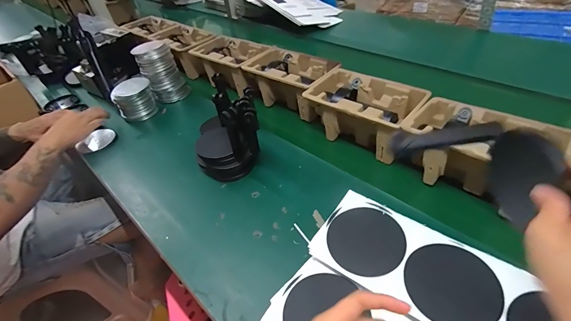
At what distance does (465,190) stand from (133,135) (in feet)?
2.60

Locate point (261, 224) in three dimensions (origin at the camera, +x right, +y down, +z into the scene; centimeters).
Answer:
(-4.2, 11.3, 53.0)

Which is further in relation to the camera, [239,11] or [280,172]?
[239,11]

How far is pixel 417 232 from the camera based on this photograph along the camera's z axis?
0.37m

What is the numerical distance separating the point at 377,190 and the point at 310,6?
1034 mm

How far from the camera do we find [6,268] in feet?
2.39

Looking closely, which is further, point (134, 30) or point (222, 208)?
point (134, 30)

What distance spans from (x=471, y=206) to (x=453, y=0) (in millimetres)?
1661

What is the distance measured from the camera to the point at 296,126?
2.574 ft

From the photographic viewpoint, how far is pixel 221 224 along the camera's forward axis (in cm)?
54.9

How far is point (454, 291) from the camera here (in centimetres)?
32.1

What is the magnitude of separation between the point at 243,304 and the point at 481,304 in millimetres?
298

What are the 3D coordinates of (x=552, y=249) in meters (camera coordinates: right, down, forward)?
(0.170, 0.057, 0.191)

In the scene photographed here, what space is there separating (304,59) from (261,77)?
12.5 cm

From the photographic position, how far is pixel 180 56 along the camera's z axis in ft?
3.14

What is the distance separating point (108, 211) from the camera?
84.9 centimetres

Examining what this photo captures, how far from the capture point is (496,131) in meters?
0.30

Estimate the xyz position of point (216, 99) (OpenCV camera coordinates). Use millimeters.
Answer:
(-142, -125, 619)

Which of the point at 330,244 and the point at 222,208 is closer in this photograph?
the point at 330,244

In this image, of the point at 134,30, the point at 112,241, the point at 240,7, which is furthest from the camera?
the point at 240,7

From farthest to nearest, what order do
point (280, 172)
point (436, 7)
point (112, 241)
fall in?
point (436, 7) → point (112, 241) → point (280, 172)

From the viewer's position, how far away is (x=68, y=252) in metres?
0.79

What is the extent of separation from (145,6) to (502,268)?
7.600 feet
